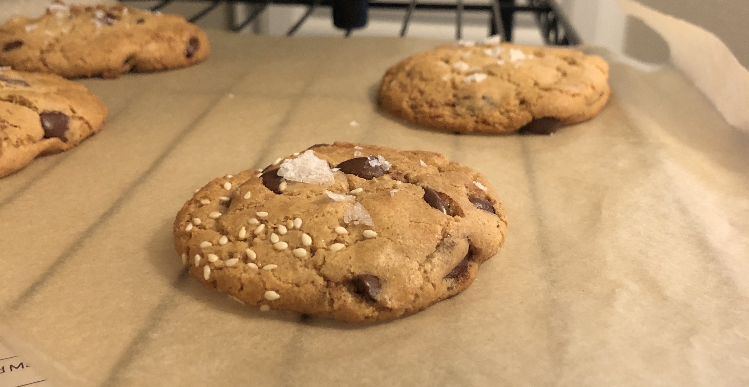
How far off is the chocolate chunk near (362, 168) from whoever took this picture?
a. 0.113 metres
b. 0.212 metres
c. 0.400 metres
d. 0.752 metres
b

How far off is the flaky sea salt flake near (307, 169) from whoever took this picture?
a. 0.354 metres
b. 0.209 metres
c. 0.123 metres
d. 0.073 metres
b

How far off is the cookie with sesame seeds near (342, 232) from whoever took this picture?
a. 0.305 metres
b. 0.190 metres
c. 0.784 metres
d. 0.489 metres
b

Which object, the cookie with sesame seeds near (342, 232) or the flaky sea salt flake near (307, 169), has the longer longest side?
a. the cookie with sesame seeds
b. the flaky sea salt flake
a

